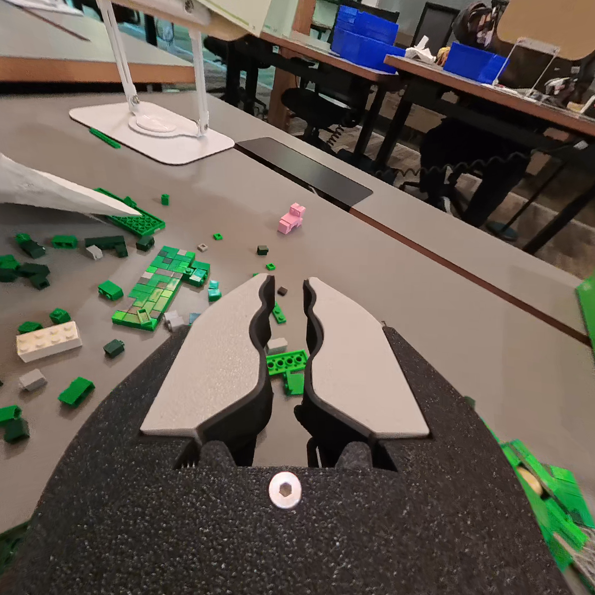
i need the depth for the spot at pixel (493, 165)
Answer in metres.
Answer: 1.341 metres.
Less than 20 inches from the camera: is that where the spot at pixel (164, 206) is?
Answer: Yes.
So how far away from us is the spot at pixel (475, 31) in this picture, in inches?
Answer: 51.7 inches.
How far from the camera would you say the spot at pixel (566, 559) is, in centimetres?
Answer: 13.1 centimetres.
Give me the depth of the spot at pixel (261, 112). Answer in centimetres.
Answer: 284.8 centimetres.
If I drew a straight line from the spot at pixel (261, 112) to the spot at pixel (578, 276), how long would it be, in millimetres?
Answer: 3094 millimetres.
